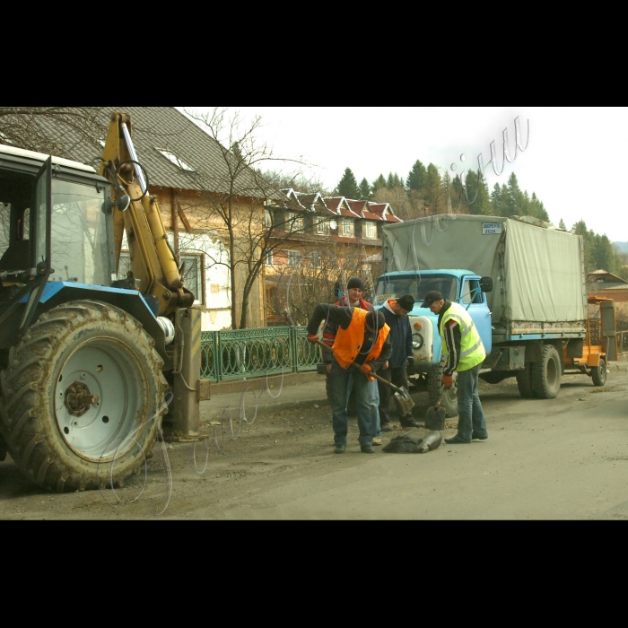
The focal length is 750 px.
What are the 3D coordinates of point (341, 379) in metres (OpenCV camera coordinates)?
(0.32, 0.76, 8.72)

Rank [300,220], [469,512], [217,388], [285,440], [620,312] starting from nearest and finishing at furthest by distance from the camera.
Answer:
[469,512] → [285,440] → [217,388] → [300,220] → [620,312]

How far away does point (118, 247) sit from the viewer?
8305 mm

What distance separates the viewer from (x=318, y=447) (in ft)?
29.5

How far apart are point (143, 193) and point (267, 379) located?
8.30 meters

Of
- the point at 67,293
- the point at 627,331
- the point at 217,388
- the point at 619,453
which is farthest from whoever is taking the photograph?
the point at 627,331

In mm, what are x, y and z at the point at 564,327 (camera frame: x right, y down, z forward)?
(5281, 293, 15734)

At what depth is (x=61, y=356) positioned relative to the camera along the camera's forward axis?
596 centimetres

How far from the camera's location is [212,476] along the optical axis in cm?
718

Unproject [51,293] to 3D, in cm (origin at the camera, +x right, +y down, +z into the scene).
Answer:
(-220, -17, 626)

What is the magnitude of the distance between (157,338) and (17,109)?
3952mm

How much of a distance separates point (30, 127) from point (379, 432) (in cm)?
603

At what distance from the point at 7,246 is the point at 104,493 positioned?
2.35 m

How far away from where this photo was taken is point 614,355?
18406 millimetres

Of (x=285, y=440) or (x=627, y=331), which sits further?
(x=627, y=331)

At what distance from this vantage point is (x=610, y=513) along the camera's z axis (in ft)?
18.1

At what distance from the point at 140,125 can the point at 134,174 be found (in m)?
12.3

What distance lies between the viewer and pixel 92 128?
10.4m

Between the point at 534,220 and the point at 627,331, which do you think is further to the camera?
the point at 627,331

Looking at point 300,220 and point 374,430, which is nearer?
point 374,430

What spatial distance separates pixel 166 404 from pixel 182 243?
46.3ft

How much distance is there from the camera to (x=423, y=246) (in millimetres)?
14219

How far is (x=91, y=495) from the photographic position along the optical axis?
19.9 feet
